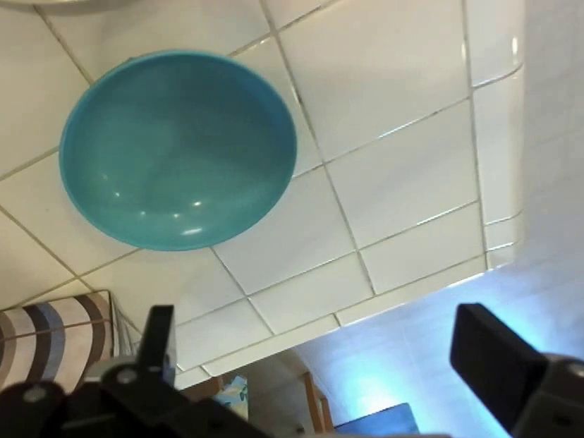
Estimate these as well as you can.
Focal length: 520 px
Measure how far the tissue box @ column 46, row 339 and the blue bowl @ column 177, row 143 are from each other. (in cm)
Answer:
19.7 centimetres
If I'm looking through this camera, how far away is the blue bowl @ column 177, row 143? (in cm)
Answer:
34.1 centimetres
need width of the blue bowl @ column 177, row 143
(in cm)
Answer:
14.1 centimetres
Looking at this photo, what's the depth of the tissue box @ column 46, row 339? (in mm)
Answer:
420 millimetres
